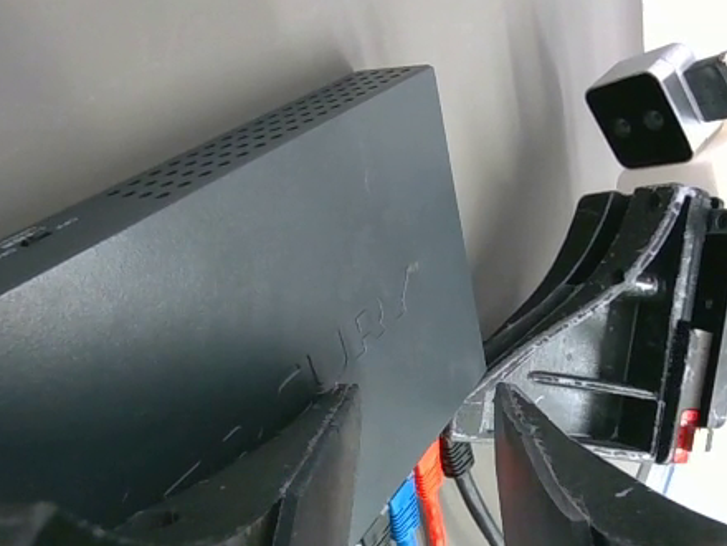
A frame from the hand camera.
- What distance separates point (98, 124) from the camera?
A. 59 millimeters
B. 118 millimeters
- B
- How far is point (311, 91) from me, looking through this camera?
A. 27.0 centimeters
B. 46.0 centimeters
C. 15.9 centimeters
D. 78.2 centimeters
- C
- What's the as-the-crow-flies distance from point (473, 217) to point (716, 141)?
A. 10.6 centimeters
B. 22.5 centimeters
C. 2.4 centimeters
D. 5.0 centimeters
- A
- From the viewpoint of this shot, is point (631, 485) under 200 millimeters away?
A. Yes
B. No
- A
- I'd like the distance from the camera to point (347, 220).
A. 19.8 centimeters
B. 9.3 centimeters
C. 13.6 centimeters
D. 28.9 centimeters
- C
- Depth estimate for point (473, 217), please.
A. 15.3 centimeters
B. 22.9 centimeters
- B
